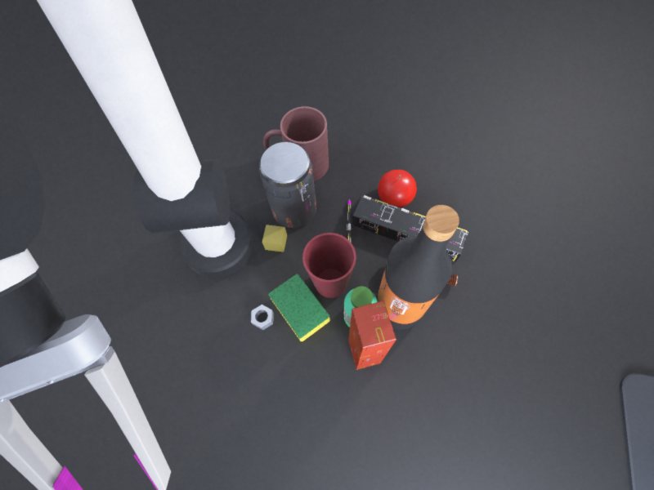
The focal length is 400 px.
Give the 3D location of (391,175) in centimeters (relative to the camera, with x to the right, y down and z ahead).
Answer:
(10.9, -11.9, 67.8)

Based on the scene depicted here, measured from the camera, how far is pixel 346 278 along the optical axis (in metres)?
0.564

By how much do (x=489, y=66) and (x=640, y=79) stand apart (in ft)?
0.999

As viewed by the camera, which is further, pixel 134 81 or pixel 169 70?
pixel 169 70

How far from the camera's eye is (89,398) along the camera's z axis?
23.66 inches

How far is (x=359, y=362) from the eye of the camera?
1.745 ft

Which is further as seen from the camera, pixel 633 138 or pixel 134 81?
pixel 633 138

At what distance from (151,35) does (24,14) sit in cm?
33.8

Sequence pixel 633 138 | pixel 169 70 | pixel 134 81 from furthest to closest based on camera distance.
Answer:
pixel 169 70 > pixel 633 138 > pixel 134 81

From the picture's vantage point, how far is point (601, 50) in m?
0.860

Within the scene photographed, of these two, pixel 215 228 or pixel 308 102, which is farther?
pixel 308 102

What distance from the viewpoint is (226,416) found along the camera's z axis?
0.584 meters

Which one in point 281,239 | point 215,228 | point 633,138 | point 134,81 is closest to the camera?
point 134,81

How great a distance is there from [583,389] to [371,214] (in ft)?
1.345

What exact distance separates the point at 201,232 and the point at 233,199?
0.177m

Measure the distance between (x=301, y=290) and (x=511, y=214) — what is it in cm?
39.5

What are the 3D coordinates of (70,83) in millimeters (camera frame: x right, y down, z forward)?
(-558, -351, 868)

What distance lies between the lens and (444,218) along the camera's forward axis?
36.9 centimetres

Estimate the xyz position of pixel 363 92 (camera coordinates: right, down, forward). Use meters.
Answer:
(0.076, -0.318, 0.832)

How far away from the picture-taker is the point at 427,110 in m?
0.807

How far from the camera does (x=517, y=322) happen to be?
0.628 metres

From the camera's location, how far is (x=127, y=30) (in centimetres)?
34.7

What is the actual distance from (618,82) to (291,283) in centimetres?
78.9
